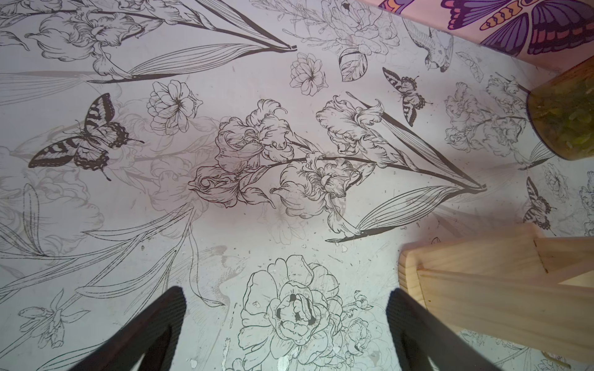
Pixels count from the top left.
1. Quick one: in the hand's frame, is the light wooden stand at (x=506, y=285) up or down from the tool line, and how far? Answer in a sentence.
Move the gripper 60 millimetres down.
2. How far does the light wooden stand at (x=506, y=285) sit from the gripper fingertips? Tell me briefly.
Looks like 198 millimetres.
